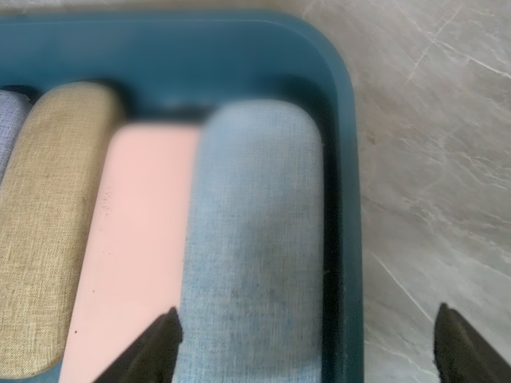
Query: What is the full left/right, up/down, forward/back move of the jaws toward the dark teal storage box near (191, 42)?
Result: left 6.3 cm, up 5.7 cm and forward 12.4 cm
